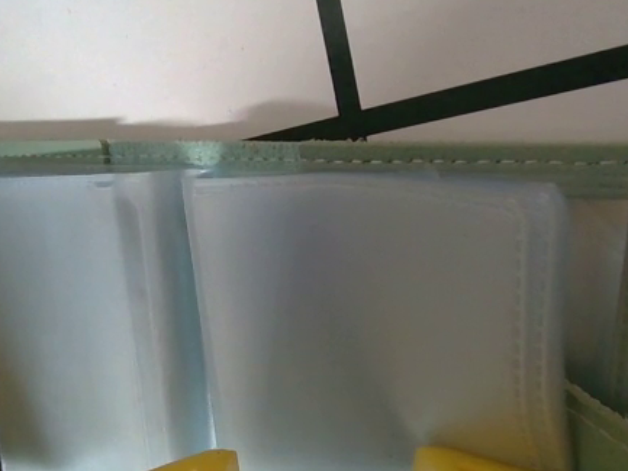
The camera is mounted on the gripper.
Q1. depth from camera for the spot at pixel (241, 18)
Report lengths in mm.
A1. 95 millimeters

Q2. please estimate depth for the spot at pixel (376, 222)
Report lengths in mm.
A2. 83 millimeters

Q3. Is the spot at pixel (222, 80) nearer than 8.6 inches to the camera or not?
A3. Yes

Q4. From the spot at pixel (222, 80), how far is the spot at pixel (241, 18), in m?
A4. 0.01 meters

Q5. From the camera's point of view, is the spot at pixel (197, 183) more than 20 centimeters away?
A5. No

